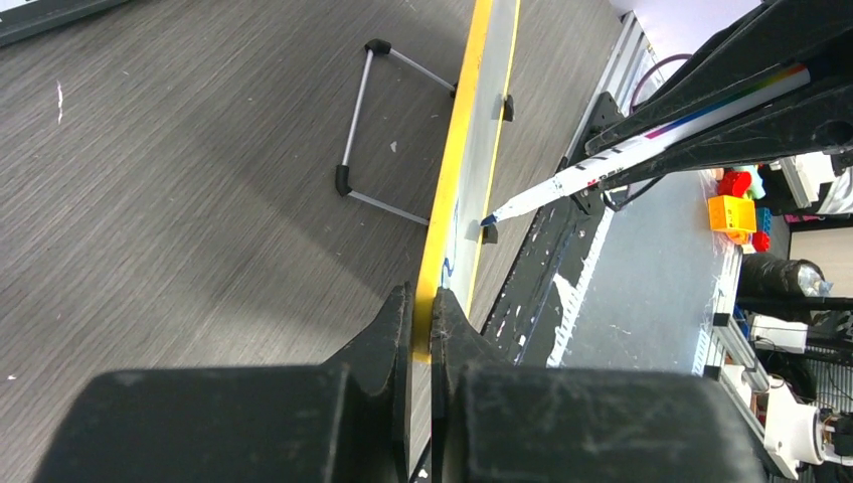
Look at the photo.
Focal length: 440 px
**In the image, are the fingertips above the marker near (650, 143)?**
No

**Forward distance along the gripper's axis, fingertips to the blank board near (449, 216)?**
1.2 cm

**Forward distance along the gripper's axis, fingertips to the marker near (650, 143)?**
5.3 cm

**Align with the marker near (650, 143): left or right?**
Right

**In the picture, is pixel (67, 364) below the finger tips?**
Yes

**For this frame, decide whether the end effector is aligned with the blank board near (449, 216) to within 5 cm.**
Yes

